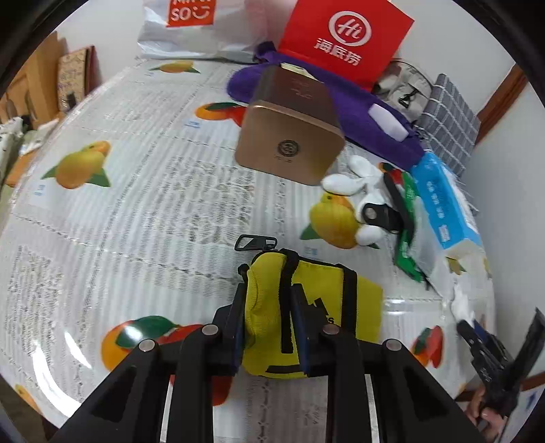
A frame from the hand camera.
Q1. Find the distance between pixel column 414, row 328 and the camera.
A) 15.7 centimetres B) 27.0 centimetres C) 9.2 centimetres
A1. A

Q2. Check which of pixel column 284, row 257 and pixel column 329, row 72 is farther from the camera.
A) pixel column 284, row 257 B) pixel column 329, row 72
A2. B

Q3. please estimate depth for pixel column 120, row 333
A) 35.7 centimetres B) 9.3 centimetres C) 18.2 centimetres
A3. B

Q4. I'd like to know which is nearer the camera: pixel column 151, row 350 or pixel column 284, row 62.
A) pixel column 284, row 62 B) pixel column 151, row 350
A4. B

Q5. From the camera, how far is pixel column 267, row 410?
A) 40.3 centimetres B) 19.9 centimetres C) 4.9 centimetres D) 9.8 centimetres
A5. D

